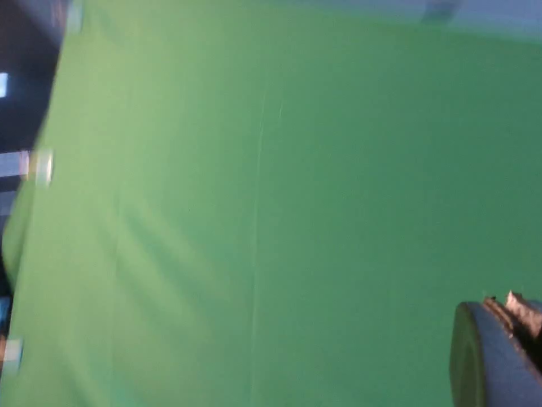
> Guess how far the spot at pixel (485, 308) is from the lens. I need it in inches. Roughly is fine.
~4 in
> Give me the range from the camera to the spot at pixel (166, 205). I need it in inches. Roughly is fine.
~23 in
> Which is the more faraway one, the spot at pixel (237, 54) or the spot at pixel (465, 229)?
the spot at pixel (237, 54)
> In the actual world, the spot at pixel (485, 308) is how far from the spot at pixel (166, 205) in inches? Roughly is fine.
~20 in
